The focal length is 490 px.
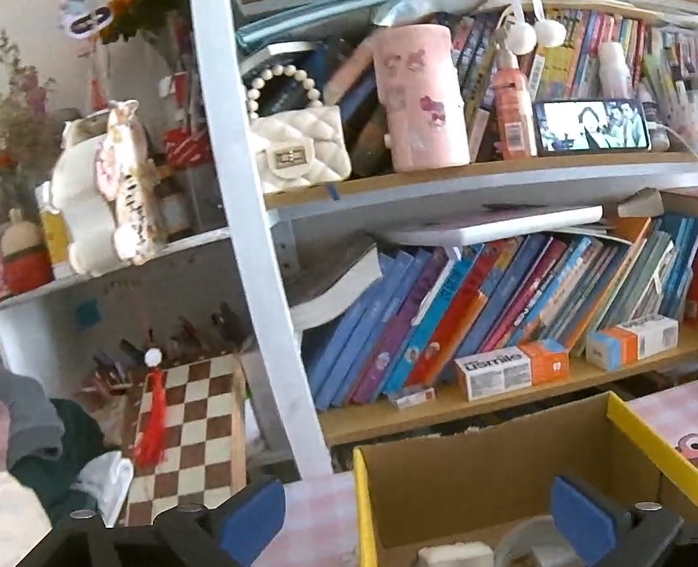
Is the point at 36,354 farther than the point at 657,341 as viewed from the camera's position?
Yes

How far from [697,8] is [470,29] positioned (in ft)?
1.37

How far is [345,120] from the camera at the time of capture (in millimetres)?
565

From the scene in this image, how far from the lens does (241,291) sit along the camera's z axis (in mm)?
769

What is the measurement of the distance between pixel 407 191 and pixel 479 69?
0.616ft

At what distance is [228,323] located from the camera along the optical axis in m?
0.75

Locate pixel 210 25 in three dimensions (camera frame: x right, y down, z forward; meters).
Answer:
(-0.153, -0.278, 0.456)

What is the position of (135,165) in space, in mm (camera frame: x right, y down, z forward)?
(-241, -138, 505)

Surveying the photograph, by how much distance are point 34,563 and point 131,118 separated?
530mm

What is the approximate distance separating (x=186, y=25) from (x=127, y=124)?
21.5 centimetres

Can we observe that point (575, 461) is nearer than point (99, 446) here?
Yes

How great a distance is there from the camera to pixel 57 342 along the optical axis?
28.22 inches

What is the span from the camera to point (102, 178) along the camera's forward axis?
421 mm

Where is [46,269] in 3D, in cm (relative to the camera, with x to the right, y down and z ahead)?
(-40.4, -3.5, 56.2)

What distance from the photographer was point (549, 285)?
622mm

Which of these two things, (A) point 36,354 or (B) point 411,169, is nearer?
(B) point 411,169

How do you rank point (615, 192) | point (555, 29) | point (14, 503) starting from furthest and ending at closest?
point (615, 192) → point (555, 29) → point (14, 503)

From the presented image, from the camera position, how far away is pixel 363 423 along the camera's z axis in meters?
0.59

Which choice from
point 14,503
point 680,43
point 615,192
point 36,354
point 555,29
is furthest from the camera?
point 615,192

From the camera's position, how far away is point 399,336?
62.5 centimetres

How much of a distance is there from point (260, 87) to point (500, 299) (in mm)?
402

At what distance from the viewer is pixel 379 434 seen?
57.5 cm

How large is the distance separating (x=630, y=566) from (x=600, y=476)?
1.328ft
